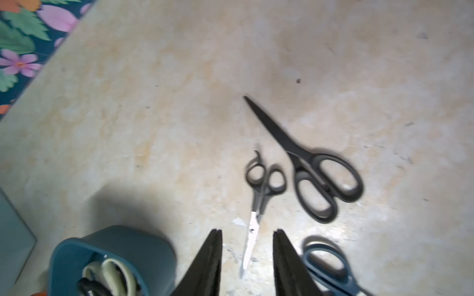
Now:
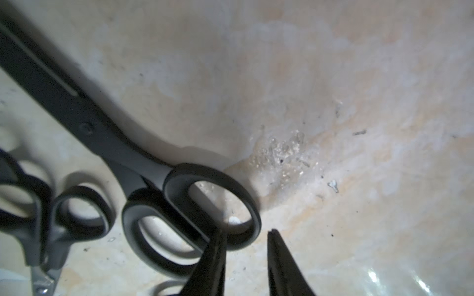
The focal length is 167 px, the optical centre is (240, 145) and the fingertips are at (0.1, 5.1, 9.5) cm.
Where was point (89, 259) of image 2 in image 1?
[273, 213]
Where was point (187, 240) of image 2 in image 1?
[323, 193]
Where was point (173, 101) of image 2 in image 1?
[310, 128]
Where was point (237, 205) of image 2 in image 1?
[345, 175]
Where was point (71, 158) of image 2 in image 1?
[273, 158]
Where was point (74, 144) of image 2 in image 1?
[275, 151]
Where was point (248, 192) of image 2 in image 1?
[351, 166]
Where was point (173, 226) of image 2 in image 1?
[316, 185]
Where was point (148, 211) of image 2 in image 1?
[305, 176]
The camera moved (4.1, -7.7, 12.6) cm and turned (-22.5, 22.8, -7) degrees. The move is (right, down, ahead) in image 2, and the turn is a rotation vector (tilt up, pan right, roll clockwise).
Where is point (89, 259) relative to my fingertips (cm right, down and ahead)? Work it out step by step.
In image 1: (273, 213)
Lens distortion: small
With the camera's turn undone = (273, 213) rotated by (22.5, -22.8, 7) degrees = (201, 143)
Disparity in y = 143 - 259 = -116 px
Pixels from centre = 143 - 145 = -2 px
Depth = (focal length · move down - pixels from centre · move ahead) / disparity = (167 · (-7.7) - (-2) · 12.6) / (-116) = (-1285.9 - (-25.2)) / (-116) = -1260.7 / (-116) = 10.9 cm
Right of the camera ≈ -10.0 cm
Down from the camera ≈ 7.0 cm
Offset = (right, down, depth) - fingertips = (-10.0, 7.0, 10.9) - (0.1, 5.1, 9.5) = (-10.1, 1.9, 1.4) cm
Between the fingers? no
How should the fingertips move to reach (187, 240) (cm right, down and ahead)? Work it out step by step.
In image 1: (323, 193)
Lens distortion: small
With the camera's turn undone = (323, 193) rotated by (22.5, -22.8, 7) degrees = (247, 129)
Disparity in y = 129 - 240 = -111 px
Pixels from centre = 129 - 145 = -16 px
Depth = (focal length · move down - pixels from centre · move ahead) / disparity = (167 · (-7.7) - (-16) · 12.6) / (-111) = (-1285.9 - (-201.6)) / (-111) = -1084.3 / (-111) = 9.8 cm
Right of the camera ≈ -3.2 cm
Down from the camera ≈ 5.2 cm
Offset = (right, down, depth) - fingertips = (-3.2, 5.2, 9.8) - (0.1, 5.1, 9.5) = (-3.3, 0.1, 0.3) cm
Between the fingers? maybe
